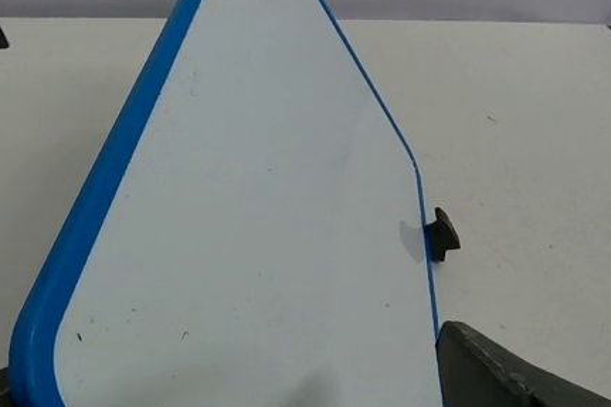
> How far to the side of the end effector does the whiteboard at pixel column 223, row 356 lie?
left by 0.5in
